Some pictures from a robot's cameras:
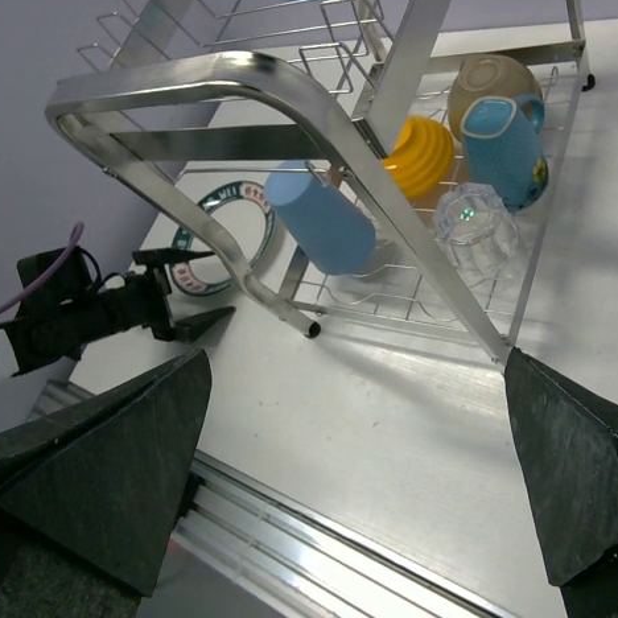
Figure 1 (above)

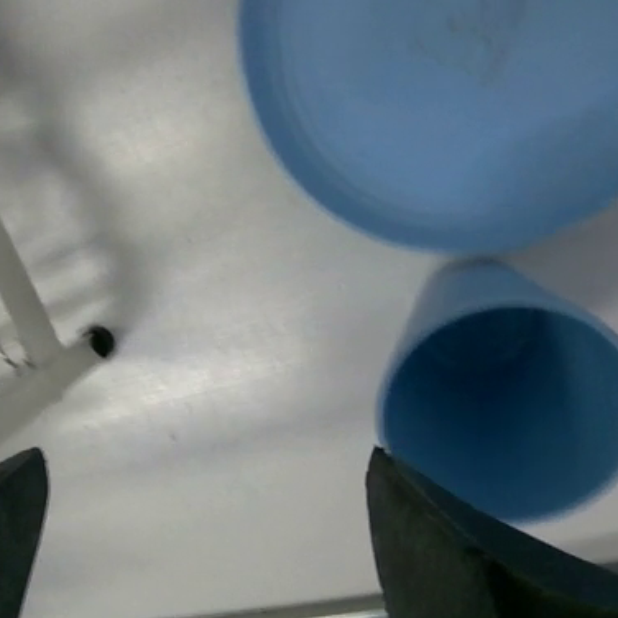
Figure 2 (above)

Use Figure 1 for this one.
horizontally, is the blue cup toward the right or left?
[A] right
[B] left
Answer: A
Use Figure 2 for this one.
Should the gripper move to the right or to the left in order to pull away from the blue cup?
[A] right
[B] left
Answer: B
